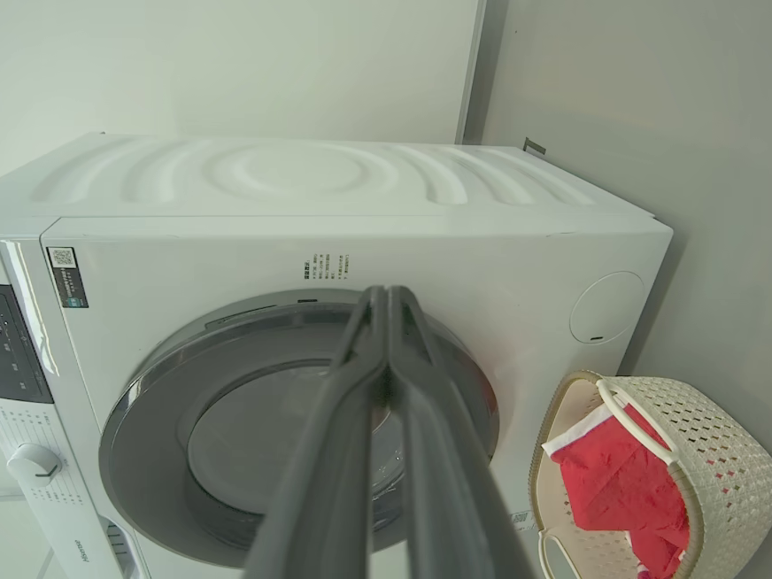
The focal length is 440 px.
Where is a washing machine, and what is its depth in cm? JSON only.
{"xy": [149, 272], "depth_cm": 41.0}
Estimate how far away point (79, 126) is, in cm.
89.0
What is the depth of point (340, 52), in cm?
88.6
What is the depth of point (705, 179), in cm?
49.3
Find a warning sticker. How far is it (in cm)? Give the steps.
Location: (63, 257)
Edges: (59, 247), (75, 307)
Size in pixels = √((75 - 59)² + (307 - 247)²) = 62 px
True size ≈ 5.9 cm
Distance = focal length × true size / size in pixels = 440 × 5.9 / 62 = 41.9 cm
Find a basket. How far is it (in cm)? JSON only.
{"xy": [723, 471], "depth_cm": 39.3}
